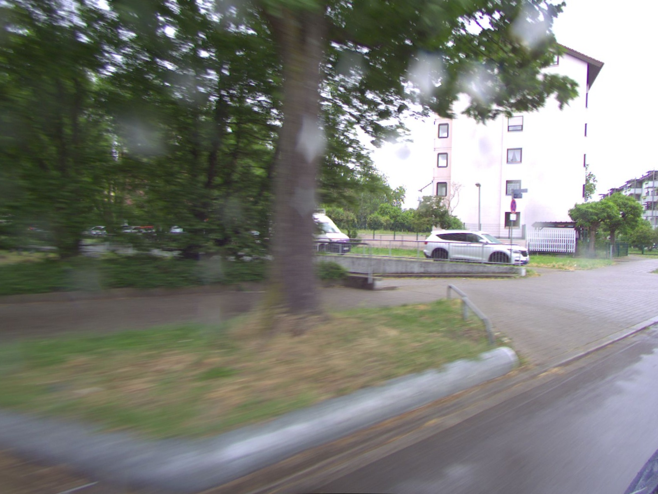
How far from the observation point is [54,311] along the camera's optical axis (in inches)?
263

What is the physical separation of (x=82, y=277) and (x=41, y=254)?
1304 mm

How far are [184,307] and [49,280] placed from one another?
246 centimetres

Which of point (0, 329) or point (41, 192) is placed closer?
point (0, 329)

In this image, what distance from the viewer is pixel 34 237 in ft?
25.4

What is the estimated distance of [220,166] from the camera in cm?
1116

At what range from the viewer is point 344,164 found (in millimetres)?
13164

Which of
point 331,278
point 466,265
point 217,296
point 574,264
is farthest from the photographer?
point 574,264

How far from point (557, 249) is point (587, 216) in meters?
3.14

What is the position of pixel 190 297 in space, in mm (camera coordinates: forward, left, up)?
(8419, 2788, -972)

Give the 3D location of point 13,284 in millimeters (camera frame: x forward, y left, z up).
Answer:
(7149, 5299, -598)

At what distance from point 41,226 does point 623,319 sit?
11.4m

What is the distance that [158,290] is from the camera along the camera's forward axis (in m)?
8.56

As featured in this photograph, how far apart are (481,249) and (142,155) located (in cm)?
1408

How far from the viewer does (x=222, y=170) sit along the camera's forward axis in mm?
10723

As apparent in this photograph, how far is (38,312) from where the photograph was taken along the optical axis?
258 inches

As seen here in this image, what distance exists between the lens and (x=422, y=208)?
29.9 metres

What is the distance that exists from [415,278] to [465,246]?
13.1ft

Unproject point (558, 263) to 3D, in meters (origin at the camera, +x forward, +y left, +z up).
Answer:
(21.51, -12.42, -0.87)

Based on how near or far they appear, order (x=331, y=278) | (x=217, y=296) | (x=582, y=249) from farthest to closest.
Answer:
(x=582, y=249) → (x=331, y=278) → (x=217, y=296)

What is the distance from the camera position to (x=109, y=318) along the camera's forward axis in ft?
21.0

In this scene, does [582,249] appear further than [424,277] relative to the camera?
Yes

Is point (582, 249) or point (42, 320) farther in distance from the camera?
point (582, 249)
